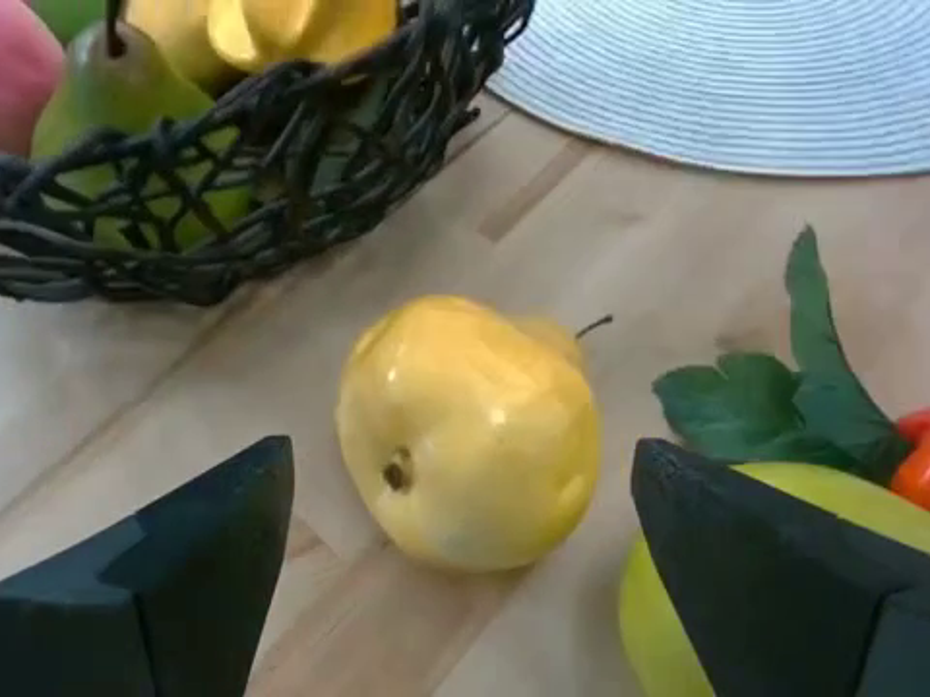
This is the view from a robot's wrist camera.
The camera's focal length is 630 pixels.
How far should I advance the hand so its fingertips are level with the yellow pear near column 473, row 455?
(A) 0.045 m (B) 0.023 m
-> A
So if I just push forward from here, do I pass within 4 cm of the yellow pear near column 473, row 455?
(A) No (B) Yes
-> B
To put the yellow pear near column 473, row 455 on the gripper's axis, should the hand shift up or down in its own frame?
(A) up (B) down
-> B
